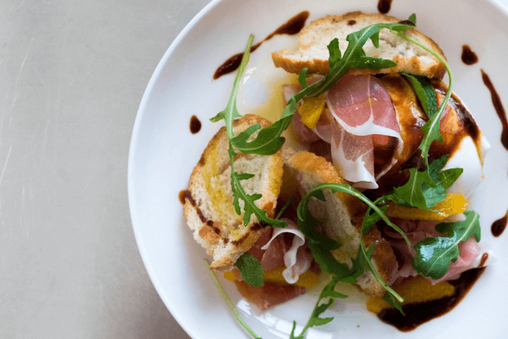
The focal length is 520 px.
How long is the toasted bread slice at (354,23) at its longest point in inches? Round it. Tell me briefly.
I'd put the toasted bread slice at (354,23) at 3 inches.
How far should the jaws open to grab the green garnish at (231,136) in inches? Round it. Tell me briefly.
1 inch
